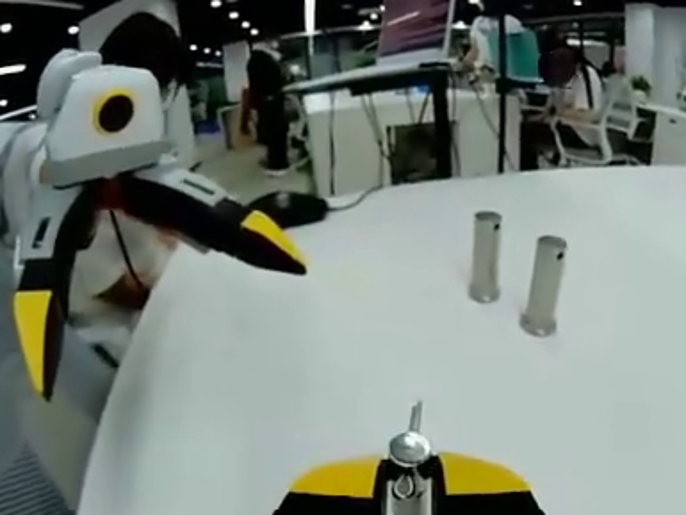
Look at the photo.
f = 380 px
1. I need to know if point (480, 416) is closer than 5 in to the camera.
No
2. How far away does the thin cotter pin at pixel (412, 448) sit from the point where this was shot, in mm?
110 mm
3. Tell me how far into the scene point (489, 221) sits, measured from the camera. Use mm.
239 mm
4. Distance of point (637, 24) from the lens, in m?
3.373 m
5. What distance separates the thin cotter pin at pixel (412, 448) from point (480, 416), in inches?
3.4 in
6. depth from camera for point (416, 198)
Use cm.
47.7 cm
